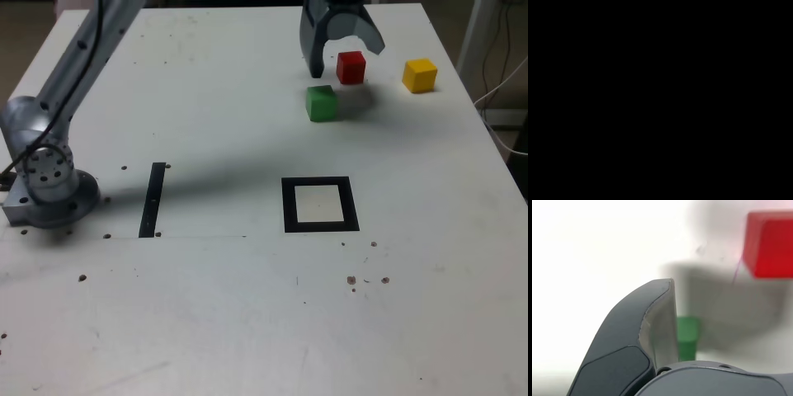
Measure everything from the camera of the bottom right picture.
Q1. Guess how far the red cube at x=788, y=244 is from the lens.
A1. The camera is 12.6 centimetres from the red cube at x=788, y=244.

Q2. What's the camera's distance to the spot at x=736, y=294?
A2. About 19.0 centimetres.

Q3. Tell me the distance from the camera to the spot at x=622, y=203.
A3. Its depth is about 16.7 centimetres.

Q4. What's the depth to the spot at x=614, y=245?
A4. The spot at x=614, y=245 sits about 18.6 centimetres away.

Q5. From the camera, how far is the spot at x=706, y=328?
A5. Maybe 21.3 centimetres.

Q6. For the log: distance between the spot at x=736, y=294 and the red cube at x=788, y=244?
A6. Around 7.2 centimetres, point to point.

Q7. What's the distance from my viewpoint to the spot at x=753, y=238?
A7. About 14.2 centimetres.

